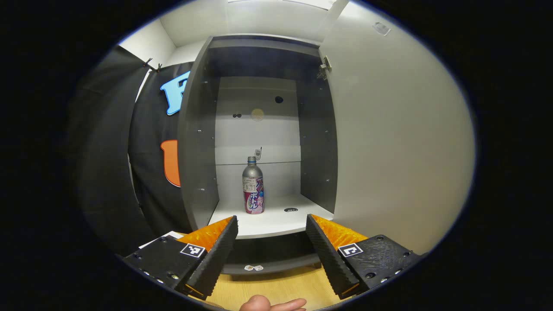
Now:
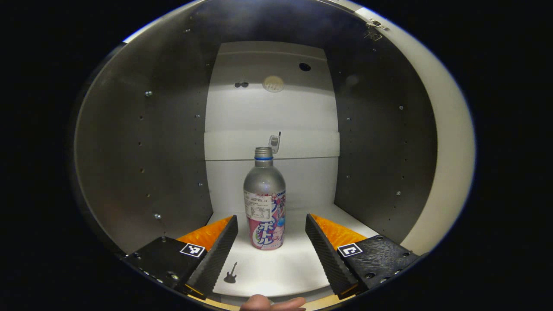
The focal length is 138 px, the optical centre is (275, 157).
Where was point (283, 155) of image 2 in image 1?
[263, 161]
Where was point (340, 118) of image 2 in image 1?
[301, 136]
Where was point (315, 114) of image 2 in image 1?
[284, 134]
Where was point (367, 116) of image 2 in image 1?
[314, 136]
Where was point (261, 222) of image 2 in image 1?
[251, 193]
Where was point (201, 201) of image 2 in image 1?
[214, 189]
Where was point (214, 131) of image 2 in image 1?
[221, 146]
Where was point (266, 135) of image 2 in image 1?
[253, 149]
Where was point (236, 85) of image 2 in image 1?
[234, 116]
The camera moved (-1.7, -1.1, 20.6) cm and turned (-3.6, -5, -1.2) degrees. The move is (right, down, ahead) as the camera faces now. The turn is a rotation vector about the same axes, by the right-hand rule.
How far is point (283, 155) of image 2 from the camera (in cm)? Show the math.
Match in image 1: (263, 161)
Lens distortion: small
Corrected for the turn = (263, 161) rotated by (3.6, 5, 1.2) degrees = (275, 152)
Shift in x = 275 - 283 = -8 px, too small to triangulate
Estimated depth ~ 32.5 cm
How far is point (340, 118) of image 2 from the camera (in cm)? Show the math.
Match in image 1: (301, 136)
Lens distortion: too large to triangulate
Estimated depth ~ 32.6 cm
